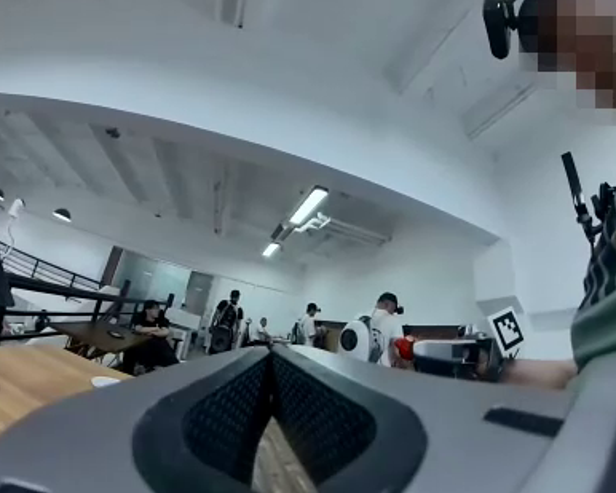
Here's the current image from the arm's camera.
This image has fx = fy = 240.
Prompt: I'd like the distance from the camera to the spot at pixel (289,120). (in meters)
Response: 1.426 m

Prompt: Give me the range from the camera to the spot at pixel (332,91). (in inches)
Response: 64.7 in

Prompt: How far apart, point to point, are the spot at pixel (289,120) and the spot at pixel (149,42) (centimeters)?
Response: 134.1 cm

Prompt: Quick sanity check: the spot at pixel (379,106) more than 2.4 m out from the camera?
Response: No

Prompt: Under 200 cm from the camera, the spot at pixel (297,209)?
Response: No

